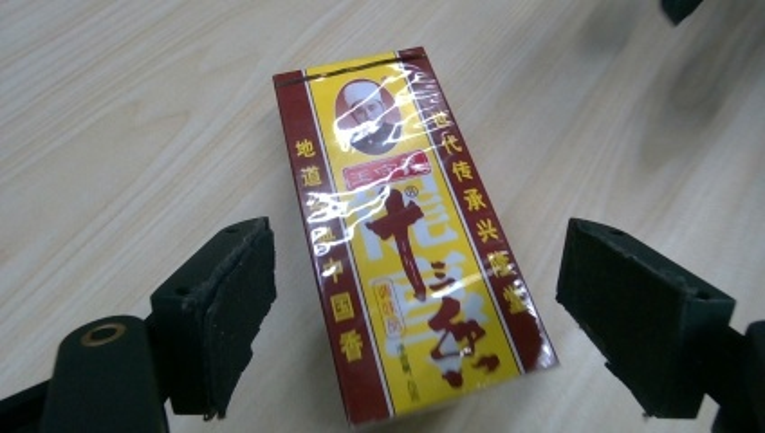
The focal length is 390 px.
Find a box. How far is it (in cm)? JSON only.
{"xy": [437, 331], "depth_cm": 10.9}
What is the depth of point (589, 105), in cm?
17.0
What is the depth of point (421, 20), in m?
0.189
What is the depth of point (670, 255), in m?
0.143
